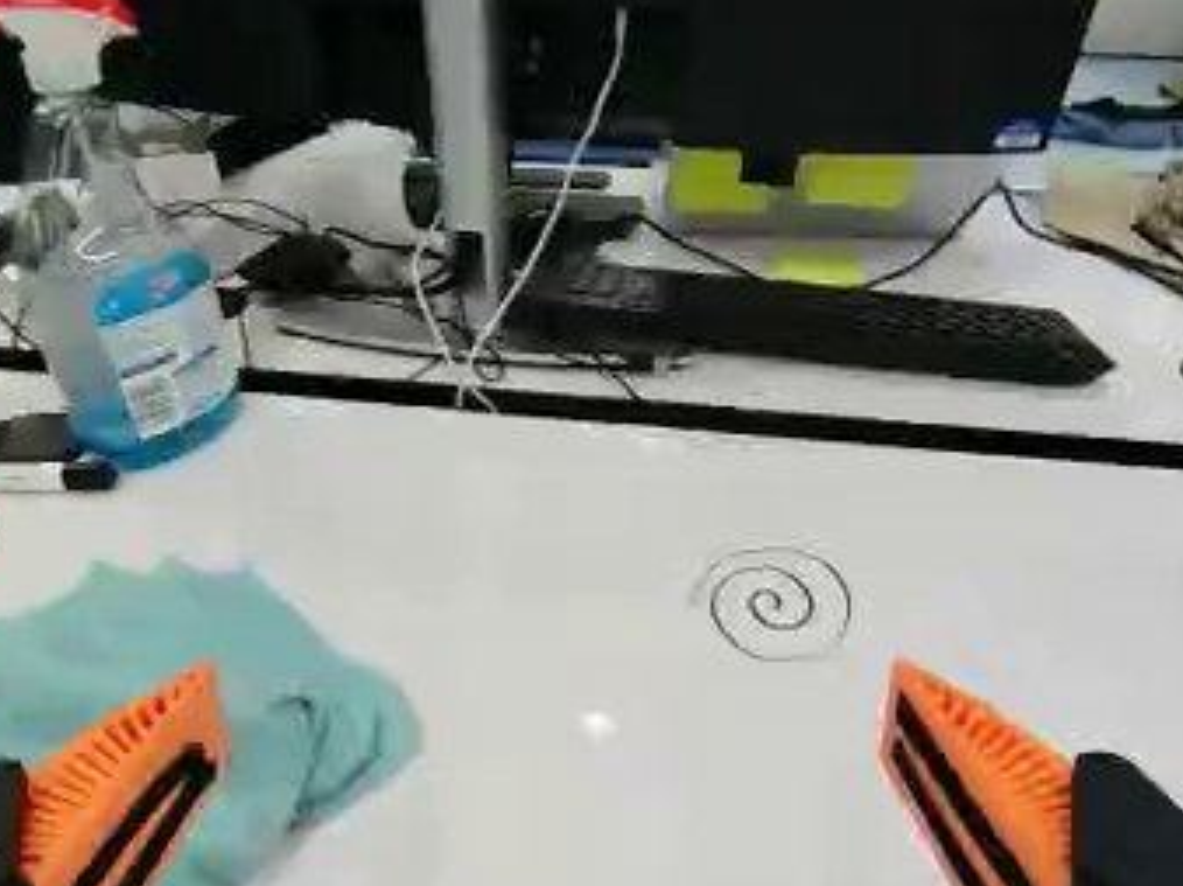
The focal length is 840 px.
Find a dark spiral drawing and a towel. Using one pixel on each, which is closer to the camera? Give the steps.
Dark spiral drawing: at (775, 600), depth: about 42.7 cm
Towel: at (271, 716), depth: about 30.2 cm
Depths: 30.2 < 42.7
Closer: towel
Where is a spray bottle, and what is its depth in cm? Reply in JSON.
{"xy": [152, 316], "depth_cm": 48.4}
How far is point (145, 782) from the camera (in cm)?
14.7
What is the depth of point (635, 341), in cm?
63.4
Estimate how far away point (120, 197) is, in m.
0.464
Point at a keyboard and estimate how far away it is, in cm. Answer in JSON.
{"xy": [883, 323], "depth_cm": 62.6}
